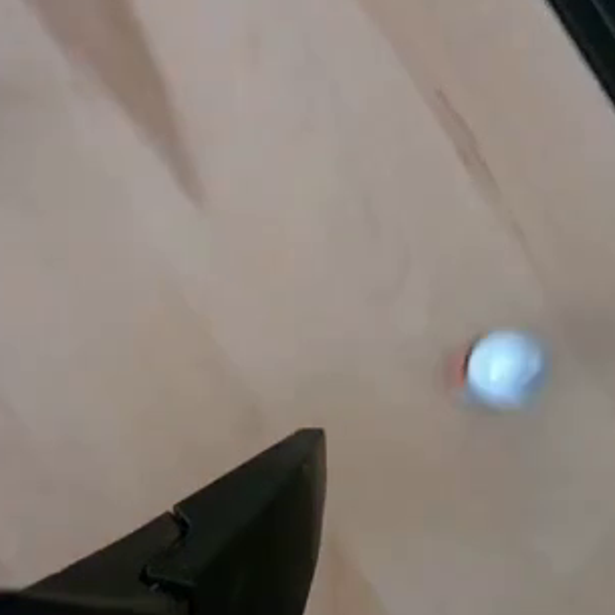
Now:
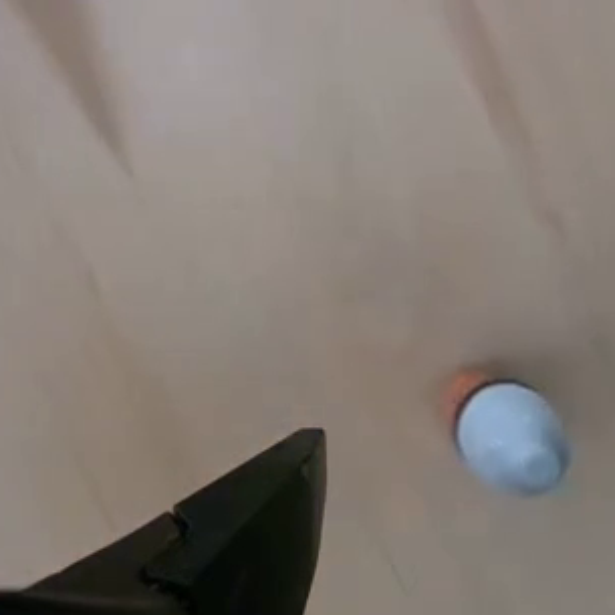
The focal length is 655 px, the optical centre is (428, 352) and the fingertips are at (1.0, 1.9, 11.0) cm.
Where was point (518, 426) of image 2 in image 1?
[513, 363]
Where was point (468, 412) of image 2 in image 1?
[474, 360]
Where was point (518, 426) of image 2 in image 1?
[513, 363]
